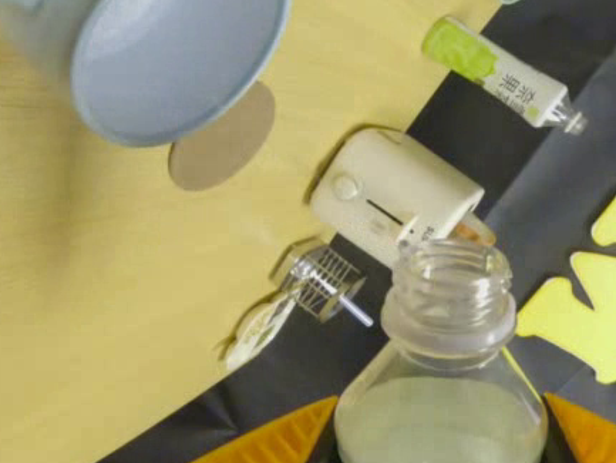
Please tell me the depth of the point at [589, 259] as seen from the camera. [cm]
63.7 cm.

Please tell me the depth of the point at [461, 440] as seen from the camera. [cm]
10.0 cm.

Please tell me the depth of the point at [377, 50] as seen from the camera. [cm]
42.2 cm.

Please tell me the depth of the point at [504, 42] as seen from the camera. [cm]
60.0 cm.

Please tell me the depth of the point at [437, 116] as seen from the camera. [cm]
68.0 cm.

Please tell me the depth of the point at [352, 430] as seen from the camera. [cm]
11.8 cm.

